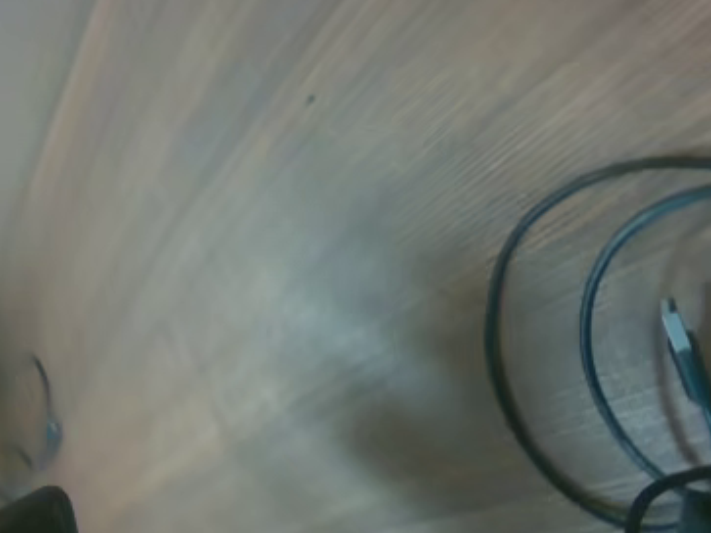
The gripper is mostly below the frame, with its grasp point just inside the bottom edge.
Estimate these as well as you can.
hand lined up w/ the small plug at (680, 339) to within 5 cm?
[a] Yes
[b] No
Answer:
[b]
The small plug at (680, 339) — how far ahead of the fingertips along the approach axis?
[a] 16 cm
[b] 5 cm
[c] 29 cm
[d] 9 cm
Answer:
[d]
